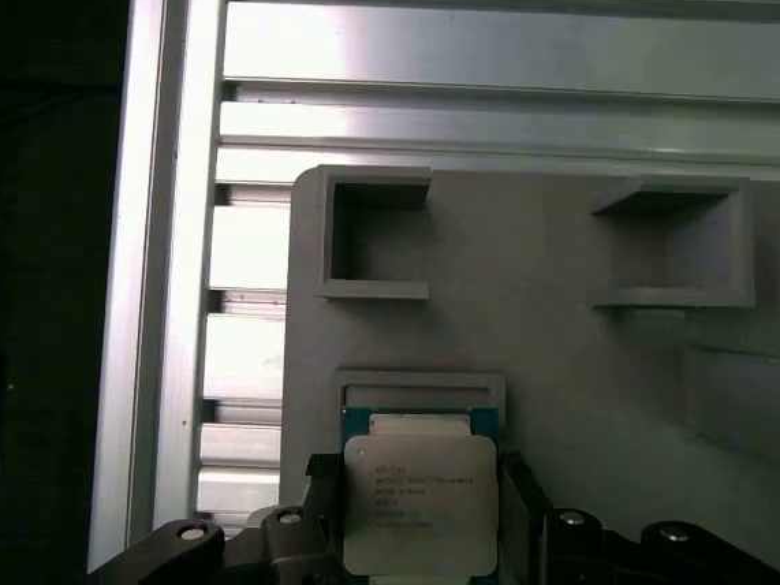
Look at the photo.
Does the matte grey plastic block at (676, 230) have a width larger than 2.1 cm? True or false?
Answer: true
